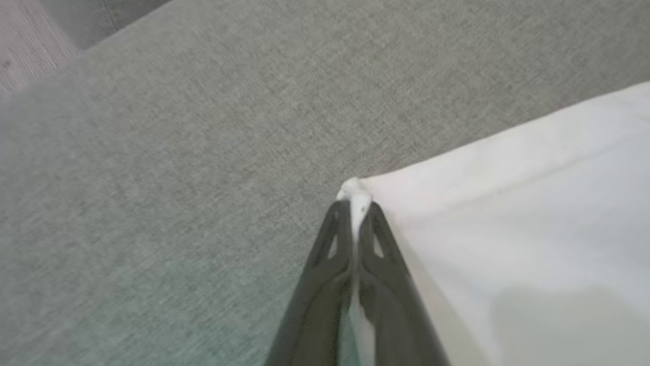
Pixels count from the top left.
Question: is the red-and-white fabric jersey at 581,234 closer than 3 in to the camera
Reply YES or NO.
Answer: NO

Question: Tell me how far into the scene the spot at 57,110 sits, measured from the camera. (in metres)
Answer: Its depth is about 0.14 m.

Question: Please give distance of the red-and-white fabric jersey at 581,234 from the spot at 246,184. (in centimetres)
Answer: Just about 11 cm.

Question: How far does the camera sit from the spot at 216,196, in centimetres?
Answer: It's roughly 12 cm from the lens.

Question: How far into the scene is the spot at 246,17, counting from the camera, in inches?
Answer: 6 in.

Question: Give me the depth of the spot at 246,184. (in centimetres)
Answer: It's roughly 12 cm from the lens.

